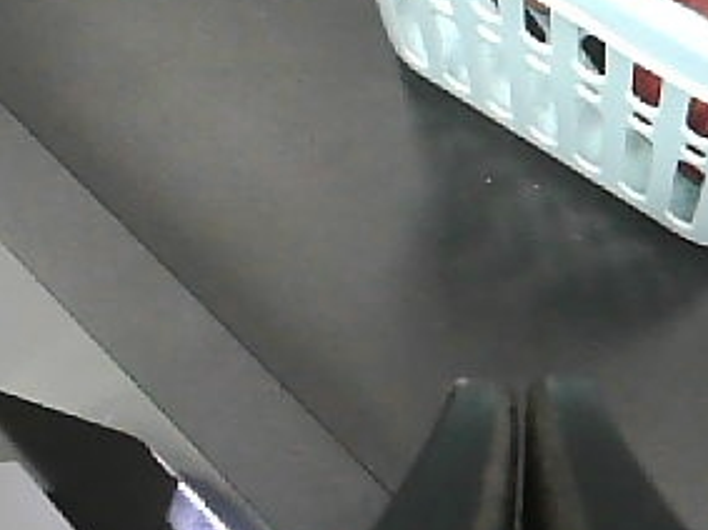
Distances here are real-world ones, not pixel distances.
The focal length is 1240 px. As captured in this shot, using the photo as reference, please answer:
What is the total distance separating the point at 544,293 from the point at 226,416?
11.5cm

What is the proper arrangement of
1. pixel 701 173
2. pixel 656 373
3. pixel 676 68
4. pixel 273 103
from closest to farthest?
pixel 676 68 → pixel 701 173 → pixel 656 373 → pixel 273 103

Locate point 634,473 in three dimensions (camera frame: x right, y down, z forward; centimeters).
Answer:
(2.1, 1.6, 9.5)

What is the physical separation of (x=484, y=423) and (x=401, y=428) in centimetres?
27.2

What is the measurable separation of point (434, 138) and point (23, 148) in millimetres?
131

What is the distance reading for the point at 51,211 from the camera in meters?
0.34

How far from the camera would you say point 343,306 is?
1.286 feet

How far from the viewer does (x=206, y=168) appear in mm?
415

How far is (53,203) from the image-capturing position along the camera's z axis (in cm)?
34.6

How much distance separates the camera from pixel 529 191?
400 mm

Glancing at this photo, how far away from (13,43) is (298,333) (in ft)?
0.48

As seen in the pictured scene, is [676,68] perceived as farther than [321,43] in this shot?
No

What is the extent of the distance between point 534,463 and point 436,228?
0.30 meters

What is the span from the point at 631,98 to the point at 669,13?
0.213ft

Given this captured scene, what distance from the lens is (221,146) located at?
418 millimetres

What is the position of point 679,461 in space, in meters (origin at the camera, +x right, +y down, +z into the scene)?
(0.095, 0.058, 0.363)

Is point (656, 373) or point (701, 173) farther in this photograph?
point (656, 373)

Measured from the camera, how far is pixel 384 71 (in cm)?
42.4

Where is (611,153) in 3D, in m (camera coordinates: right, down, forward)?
(0.074, -0.032, 0.354)

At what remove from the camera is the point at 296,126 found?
16.46 inches

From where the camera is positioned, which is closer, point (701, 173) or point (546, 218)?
point (701, 173)

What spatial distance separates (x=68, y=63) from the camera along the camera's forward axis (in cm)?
43.5

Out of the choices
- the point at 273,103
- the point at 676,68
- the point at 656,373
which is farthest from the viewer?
the point at 273,103
